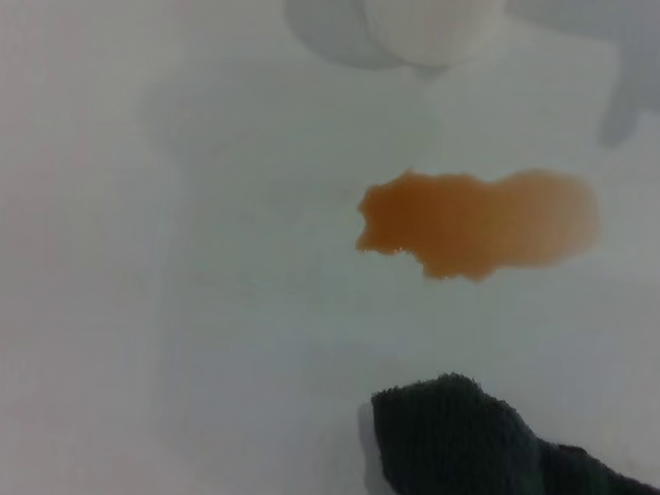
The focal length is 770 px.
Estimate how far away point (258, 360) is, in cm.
23.8
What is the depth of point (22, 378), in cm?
23.5
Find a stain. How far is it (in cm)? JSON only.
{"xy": [469, 227], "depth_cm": 26.1}
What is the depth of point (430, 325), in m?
0.244
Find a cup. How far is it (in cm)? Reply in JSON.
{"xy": [435, 0], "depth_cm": 26.1}
